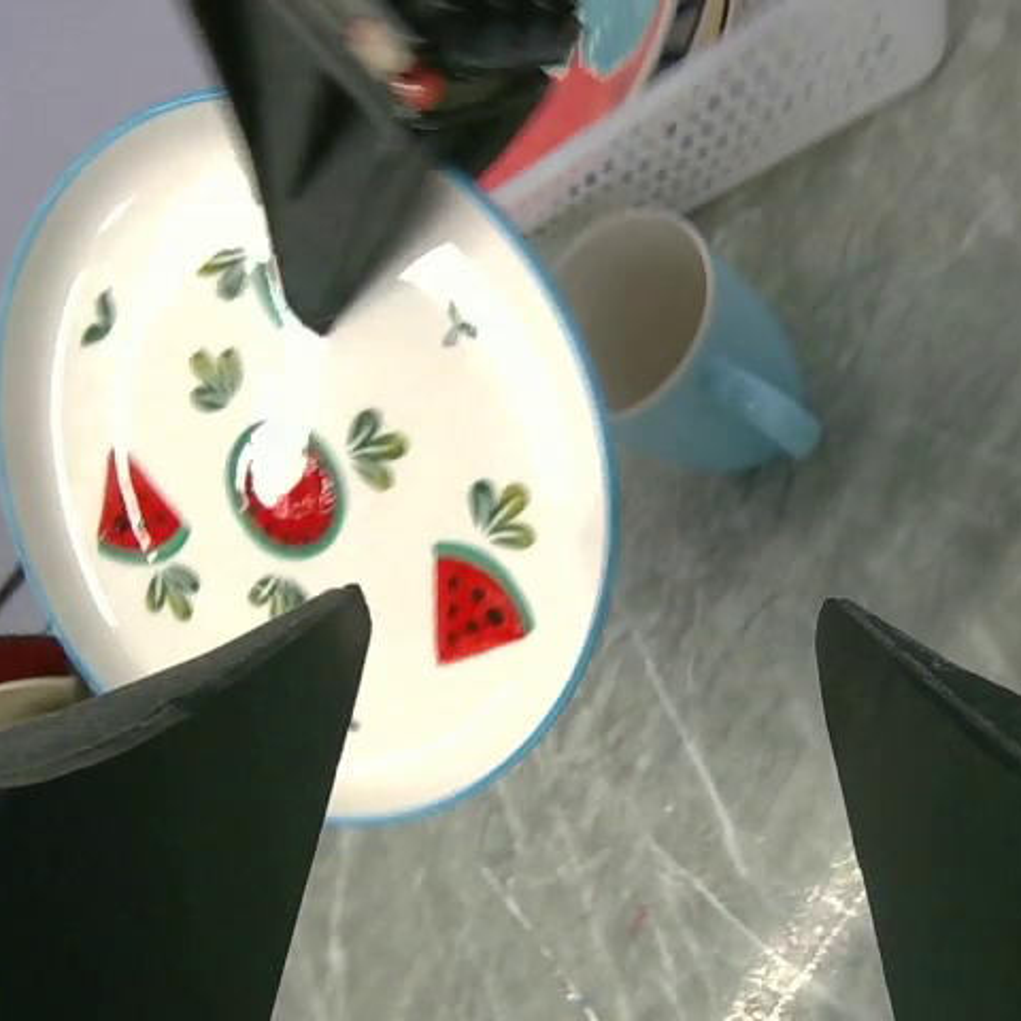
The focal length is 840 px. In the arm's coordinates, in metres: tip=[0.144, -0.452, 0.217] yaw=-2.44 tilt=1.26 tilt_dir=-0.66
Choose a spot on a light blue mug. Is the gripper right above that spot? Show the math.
Light blue mug: pixel (694, 360)
Going straight down, the gripper lands at: (904, 708)
Offset right in the picture ≈ -0.029 m
Offset up in the picture ≈ 0.105 m
Picture right, in the arm's axes = (cos(yaw), sin(yaw)) = (cos(-2.44), sin(-2.44)) = (-0.764, -0.645)
Picture up, in the arm's axes = (-sin(yaw), cos(yaw)) = (0.645, -0.764)
Move = offset right × picture right + offset up × picture up = -0.029 × (-0.764, -0.645) + 0.105 × (0.645, -0.764) = (0.090, -0.062) m
New position = tip + move = (0.144, -0.452) + (0.090, -0.062) = (0.234, -0.514) m
Distance to move = √(0.090² + (-0.062)²) = 0.109 m
Lined up (within 0.02 m)? 0.109 ≥ 0.02, so no
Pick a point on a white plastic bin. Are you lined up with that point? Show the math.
White plastic bin: pixel (798, 69)
Going straight down, the gripper lands at: (904, 708)
Offset right in the picture ≈ 0.006 m, ignoring height (the point only appears left of the landing spot because of the viewpoint)
Offset up in the picture ≈ 0.228 m
Picture right, in the arm's axes = (cos(yaw), sin(yaw)) = (cos(-2.44), sin(-2.44)) = (-0.764, -0.645)
Picture up, in the arm's axes = (-sin(yaw), cos(yaw)) = (0.645, -0.764)
Move = offset right × picture right + offset up × picture up = 0.006 × (-0.764, -0.645) + 0.228 × (0.645, -0.764) = (0.142, -0.178) m
New position = tip + move = (0.144, -0.452) + (0.142, -0.178) = (0.286, -0.630) m
Distance to move = √(0.142² + (-0.178)²) = 0.228 m
Lined up (within 0.02 m)? 0.228 ≥ 0.02, so no
